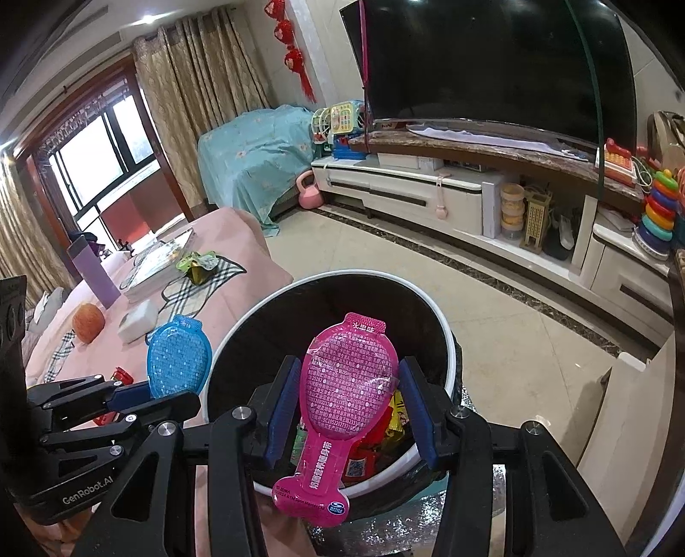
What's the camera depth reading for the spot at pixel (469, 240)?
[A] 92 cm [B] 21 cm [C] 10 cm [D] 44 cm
[A] 92 cm
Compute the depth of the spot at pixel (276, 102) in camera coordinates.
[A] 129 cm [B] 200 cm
[B] 200 cm
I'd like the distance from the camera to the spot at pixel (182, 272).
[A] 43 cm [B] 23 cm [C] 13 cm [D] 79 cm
[A] 43 cm
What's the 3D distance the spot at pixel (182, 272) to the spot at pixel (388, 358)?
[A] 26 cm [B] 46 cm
[B] 46 cm
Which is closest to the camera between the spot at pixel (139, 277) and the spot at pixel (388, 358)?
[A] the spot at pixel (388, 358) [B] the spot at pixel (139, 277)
[A] the spot at pixel (388, 358)
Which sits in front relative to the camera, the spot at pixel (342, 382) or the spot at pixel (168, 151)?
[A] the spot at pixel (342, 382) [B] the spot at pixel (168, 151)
[A] the spot at pixel (342, 382)
